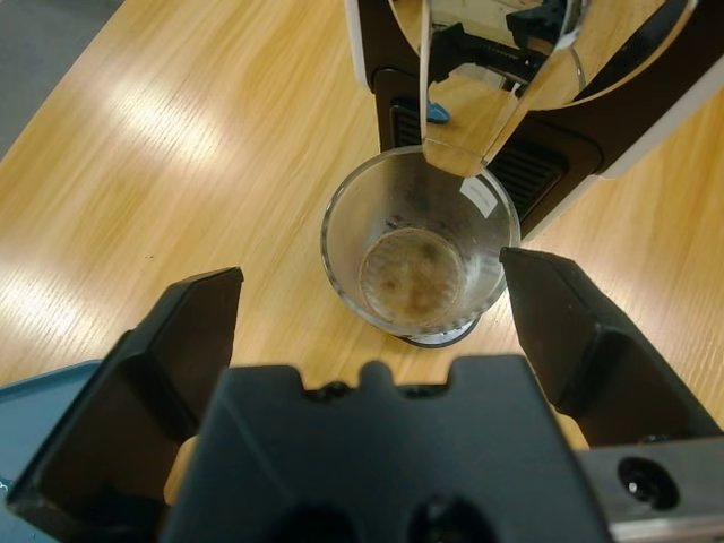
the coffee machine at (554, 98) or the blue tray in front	the coffee machine
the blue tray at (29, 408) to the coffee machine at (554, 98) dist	341 millimetres
